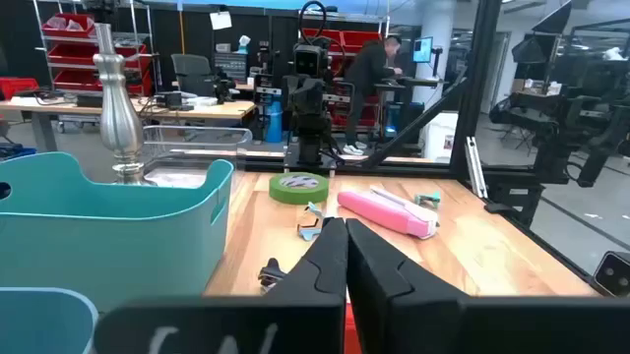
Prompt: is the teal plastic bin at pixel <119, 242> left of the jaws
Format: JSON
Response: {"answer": true}

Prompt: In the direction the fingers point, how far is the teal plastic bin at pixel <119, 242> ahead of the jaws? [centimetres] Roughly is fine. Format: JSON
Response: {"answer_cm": 13}

